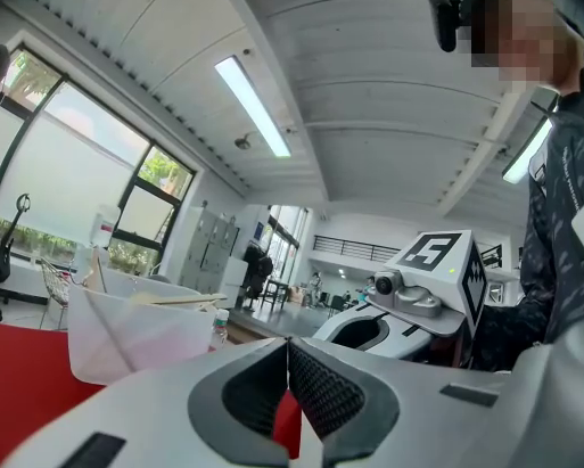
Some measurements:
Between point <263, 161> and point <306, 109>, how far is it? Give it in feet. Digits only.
4.1
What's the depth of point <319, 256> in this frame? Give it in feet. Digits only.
16.8
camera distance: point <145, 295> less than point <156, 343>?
No.
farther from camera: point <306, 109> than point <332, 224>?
No.
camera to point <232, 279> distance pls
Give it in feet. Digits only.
10.3
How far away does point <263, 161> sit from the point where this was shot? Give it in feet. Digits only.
9.1
